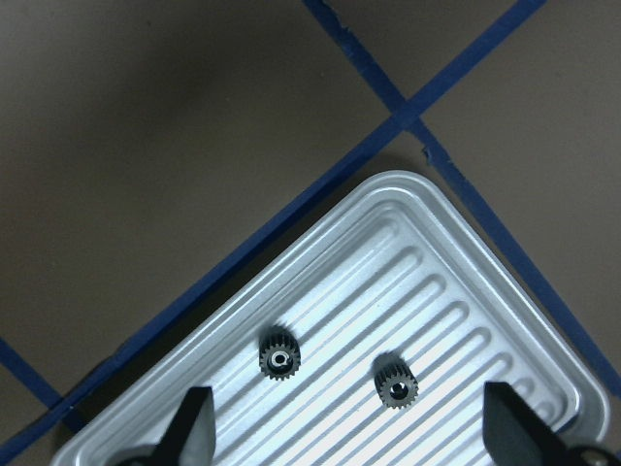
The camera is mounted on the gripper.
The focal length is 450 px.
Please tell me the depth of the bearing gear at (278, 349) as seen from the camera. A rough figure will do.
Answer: approx. 23 centimetres
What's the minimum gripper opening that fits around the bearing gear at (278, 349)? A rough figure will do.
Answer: approx. 2 centimetres
